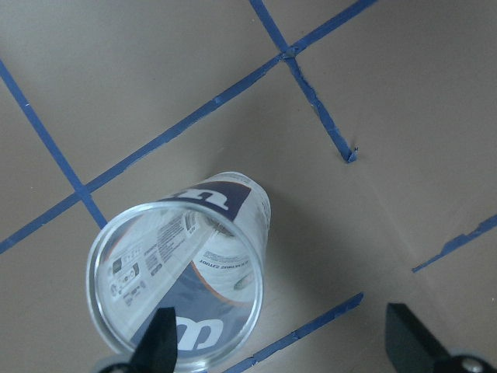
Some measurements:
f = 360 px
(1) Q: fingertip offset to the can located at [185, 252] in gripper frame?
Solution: left 6.0 centimeters, up 0.0 centimeters, forward 10.1 centimeters
